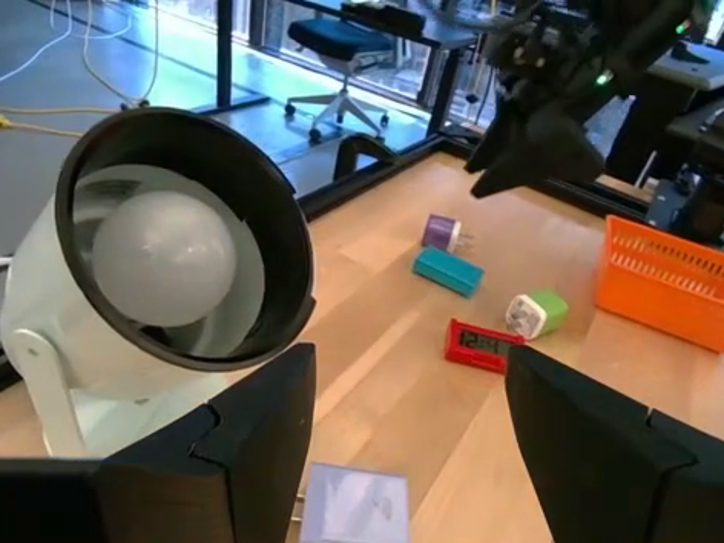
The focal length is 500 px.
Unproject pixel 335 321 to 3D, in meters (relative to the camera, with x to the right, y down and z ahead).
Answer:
(-0.022, 0.042, 0.415)

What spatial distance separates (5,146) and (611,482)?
111.89 inches

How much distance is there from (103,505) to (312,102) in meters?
3.412

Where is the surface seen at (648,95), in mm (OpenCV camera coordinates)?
(561, -345, 969)

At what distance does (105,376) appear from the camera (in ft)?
0.676

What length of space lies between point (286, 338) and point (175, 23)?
463.7 cm

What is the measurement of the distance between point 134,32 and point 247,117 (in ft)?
5.405

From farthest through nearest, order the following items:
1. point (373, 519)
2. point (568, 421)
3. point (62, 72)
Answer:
point (62, 72)
point (373, 519)
point (568, 421)

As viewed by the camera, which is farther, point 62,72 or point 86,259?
point 62,72

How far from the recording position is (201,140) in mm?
225

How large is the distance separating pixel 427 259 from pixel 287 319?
0.281 m

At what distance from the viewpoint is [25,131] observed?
2437 millimetres

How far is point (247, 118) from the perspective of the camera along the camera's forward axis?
306.6 centimetres

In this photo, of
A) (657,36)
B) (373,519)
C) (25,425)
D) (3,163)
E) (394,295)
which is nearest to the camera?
(373,519)

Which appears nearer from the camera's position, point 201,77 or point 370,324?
point 370,324

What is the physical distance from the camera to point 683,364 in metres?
0.458

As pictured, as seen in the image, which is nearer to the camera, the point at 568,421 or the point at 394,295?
the point at 568,421

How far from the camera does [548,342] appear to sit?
0.446 meters

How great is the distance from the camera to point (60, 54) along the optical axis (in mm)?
3332

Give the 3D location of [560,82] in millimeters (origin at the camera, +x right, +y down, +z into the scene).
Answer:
(152, -145, 379)

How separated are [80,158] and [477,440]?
0.294 meters

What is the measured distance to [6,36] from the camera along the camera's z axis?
134.92 inches

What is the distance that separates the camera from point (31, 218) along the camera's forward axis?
6.204 ft
